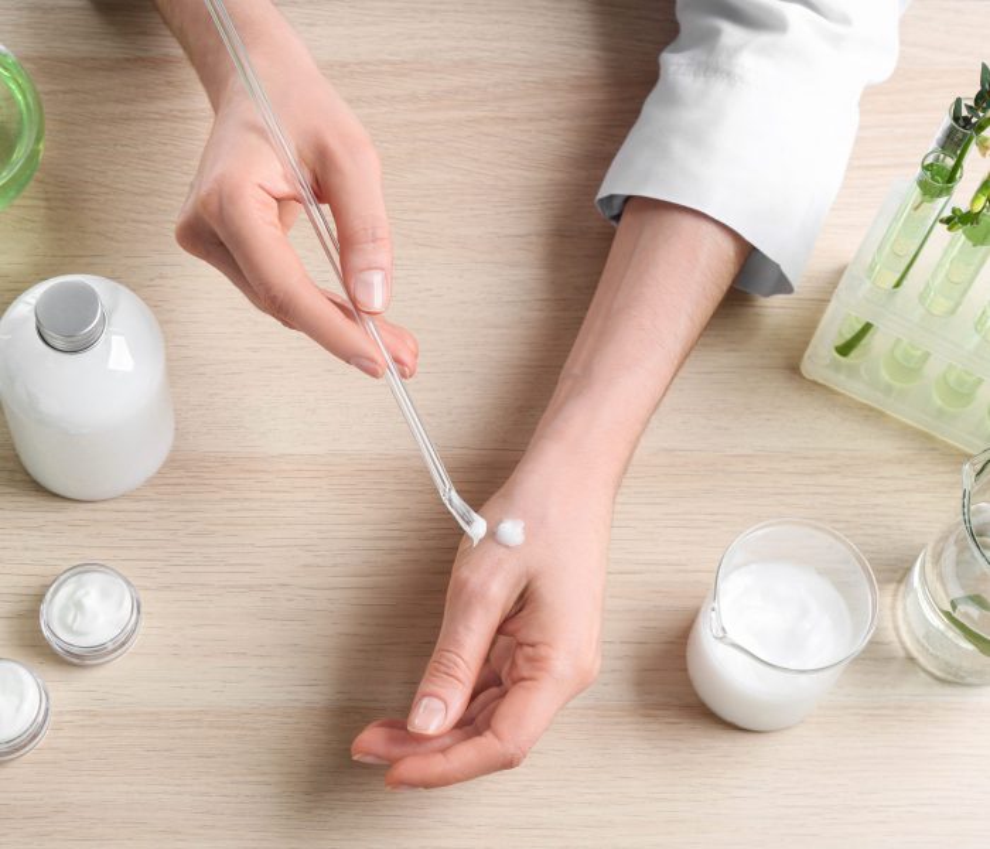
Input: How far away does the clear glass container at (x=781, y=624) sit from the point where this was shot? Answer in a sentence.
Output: That's 88.1cm.
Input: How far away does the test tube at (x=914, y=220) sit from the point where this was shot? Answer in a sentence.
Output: That's 88.8cm.
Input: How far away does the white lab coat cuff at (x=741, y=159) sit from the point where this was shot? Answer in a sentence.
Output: That's 95.2cm.
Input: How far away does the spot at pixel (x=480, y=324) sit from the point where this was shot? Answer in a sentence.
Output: That's 96.7cm.
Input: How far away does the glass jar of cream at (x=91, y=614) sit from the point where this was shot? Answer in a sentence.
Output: That's 88.2cm.
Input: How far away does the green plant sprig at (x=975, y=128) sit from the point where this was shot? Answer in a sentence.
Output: That's 83.7cm.
